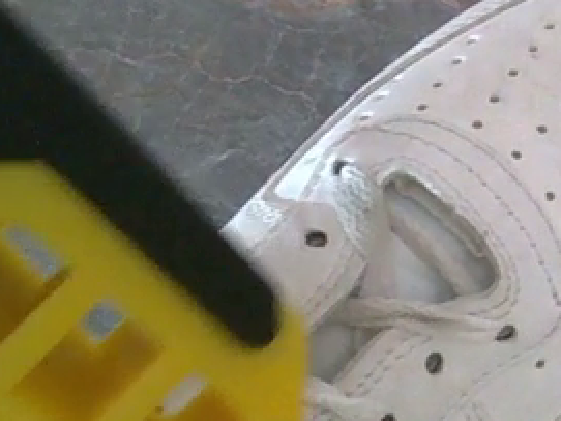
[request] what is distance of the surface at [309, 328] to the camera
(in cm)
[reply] It's 14.3 centimeters away.
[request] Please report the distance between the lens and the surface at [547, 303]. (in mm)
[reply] Roughly 155 millimeters from the viewpoint.
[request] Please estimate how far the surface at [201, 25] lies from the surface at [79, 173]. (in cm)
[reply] ~20.7 centimeters
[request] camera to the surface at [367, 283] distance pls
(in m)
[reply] 0.148 meters from the camera.
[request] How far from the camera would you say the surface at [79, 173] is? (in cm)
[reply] 6.7 centimeters.
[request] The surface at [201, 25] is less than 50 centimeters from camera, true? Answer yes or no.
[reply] yes
